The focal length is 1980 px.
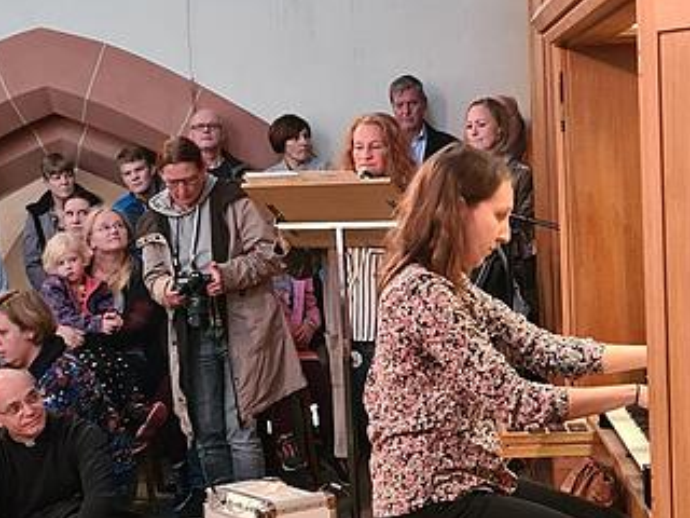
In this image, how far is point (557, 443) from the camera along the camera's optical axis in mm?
4502

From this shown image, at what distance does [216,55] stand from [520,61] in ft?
4.02

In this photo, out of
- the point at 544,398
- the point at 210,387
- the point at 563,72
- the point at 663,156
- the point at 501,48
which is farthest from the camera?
the point at 501,48

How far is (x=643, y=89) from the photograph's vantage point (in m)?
2.95

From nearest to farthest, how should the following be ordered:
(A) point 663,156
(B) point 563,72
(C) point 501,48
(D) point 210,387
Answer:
(A) point 663,156
(B) point 563,72
(D) point 210,387
(C) point 501,48

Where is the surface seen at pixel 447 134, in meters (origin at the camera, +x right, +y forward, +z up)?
(0.38, 7.40, 0.46)

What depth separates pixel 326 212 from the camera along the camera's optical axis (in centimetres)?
510

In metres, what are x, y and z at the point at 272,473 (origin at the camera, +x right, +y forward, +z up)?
(-0.26, 7.01, -0.76)

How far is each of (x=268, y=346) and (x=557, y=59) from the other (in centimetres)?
200

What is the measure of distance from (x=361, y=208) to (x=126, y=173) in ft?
7.44

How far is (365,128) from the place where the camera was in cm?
568

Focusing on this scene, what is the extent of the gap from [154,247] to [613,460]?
248cm

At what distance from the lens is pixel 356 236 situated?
522cm

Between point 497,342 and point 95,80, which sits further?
point 95,80

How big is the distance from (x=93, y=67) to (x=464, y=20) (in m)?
1.52

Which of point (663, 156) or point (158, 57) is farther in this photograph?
point (158, 57)

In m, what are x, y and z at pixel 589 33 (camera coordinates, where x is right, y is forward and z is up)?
(0.52, 4.25, 0.48)

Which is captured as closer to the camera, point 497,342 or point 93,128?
point 497,342

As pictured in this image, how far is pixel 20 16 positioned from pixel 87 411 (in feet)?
7.47

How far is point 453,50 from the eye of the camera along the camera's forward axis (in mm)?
7854

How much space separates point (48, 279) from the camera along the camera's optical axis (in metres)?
6.81

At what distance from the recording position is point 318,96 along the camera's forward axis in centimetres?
795

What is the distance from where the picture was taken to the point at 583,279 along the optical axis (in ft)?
15.9
